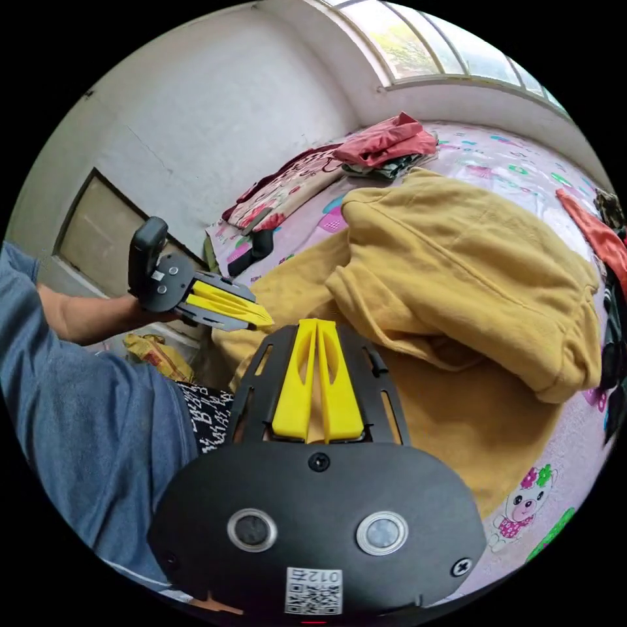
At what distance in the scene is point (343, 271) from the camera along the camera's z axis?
0.278 meters

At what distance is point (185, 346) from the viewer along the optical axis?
2.007 metres

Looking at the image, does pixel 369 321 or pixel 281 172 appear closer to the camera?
pixel 369 321

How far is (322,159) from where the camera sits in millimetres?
1044

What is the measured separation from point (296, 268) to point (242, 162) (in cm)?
175.0

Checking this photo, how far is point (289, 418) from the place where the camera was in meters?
0.062

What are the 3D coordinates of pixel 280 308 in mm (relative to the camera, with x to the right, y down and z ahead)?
(-72, -20, 404)

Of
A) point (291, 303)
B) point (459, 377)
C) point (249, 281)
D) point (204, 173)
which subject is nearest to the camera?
point (459, 377)

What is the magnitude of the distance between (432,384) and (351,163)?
857 millimetres

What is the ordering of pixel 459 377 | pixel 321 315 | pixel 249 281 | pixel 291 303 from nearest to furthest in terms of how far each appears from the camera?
1. pixel 459 377
2. pixel 321 315
3. pixel 291 303
4. pixel 249 281

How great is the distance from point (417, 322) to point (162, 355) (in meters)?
2.350

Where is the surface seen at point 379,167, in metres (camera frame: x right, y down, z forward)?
(0.247, -0.551, 0.514)

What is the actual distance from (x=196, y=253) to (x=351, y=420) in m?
2.079

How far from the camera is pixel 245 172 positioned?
141.4 centimetres

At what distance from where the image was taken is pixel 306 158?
132.8 centimetres

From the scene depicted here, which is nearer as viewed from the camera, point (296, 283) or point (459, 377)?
point (459, 377)

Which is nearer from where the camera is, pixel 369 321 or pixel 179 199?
pixel 369 321

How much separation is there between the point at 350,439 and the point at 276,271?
1.643ft

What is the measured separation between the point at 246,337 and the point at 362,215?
36.5 cm

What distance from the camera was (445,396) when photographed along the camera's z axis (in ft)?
0.637

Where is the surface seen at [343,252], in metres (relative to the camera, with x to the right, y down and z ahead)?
(0.077, -0.161, 0.433)

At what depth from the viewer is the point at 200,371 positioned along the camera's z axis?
74.55 inches

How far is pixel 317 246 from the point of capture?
496mm
